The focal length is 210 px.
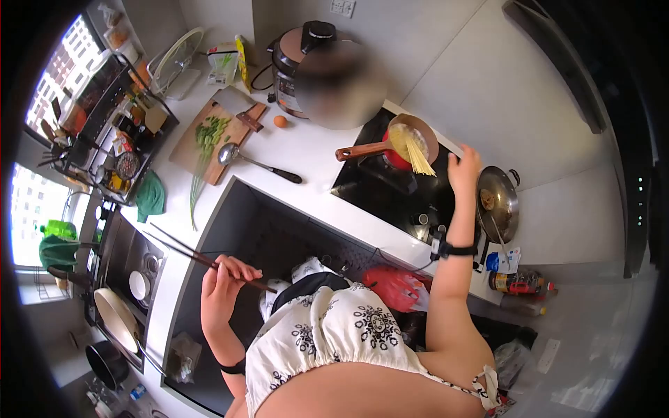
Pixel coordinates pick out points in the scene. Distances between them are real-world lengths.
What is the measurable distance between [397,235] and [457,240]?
34.3 centimetres

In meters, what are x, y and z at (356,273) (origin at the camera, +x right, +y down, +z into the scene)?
(0.137, 0.419, 1.512)

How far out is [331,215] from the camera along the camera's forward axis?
69.8cm

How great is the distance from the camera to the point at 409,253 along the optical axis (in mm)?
726

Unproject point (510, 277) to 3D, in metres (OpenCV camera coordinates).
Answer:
(0.751, 0.270, 0.675)

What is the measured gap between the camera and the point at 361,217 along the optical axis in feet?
2.341

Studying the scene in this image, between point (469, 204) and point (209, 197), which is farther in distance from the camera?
point (209, 197)

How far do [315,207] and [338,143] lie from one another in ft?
0.810

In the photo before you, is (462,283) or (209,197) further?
(209,197)

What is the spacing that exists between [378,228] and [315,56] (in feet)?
1.951

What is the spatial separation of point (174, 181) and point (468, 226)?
895mm

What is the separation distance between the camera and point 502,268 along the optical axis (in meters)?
0.715

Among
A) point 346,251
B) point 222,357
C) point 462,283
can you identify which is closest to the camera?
point 222,357

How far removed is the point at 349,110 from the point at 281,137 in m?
0.275

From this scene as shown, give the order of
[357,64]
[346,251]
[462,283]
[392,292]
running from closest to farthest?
[462,283], [357,64], [392,292], [346,251]

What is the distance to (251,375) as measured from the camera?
8.26 inches

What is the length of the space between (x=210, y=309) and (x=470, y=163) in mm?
576

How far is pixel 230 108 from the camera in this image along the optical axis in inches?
25.62

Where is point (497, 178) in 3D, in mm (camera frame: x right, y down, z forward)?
(687, -161, 724)

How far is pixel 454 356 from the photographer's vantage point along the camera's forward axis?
17.9 centimetres

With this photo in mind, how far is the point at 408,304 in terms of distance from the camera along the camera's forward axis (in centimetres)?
107.6

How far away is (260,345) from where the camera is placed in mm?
256

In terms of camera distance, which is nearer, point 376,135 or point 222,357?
point 222,357
